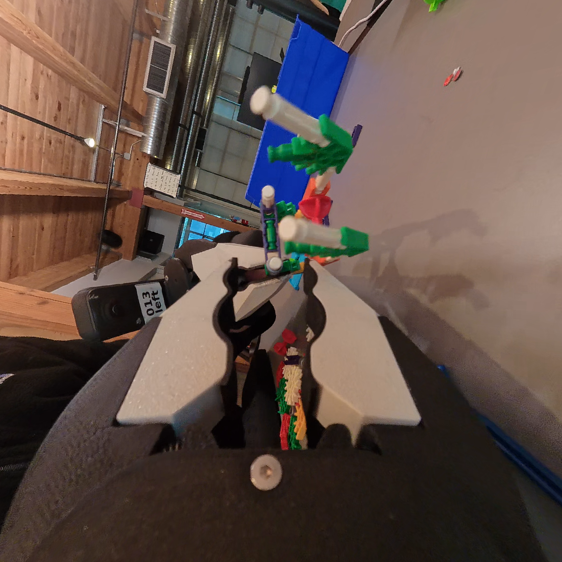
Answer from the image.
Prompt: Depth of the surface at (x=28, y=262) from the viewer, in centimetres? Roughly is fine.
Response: approximately 324 centimetres

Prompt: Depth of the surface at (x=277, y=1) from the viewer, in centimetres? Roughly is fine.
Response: approximately 81 centimetres

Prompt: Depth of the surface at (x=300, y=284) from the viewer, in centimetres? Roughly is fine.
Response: approximately 38 centimetres

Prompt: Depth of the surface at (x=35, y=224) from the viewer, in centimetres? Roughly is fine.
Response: approximately 317 centimetres

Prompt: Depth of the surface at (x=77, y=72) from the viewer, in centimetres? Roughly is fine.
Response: approximately 276 centimetres

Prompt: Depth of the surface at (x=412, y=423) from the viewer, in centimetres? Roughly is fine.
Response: approximately 6 centimetres

